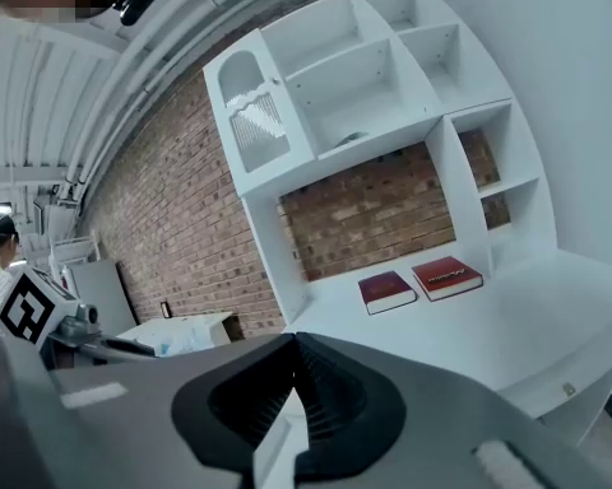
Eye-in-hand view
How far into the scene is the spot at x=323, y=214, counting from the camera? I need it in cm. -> 87.7
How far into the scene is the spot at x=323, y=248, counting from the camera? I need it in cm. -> 90.7
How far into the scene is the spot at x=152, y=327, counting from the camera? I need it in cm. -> 121.7
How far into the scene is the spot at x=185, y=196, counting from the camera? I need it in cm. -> 111.9
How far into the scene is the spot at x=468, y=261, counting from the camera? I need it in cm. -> 58.4
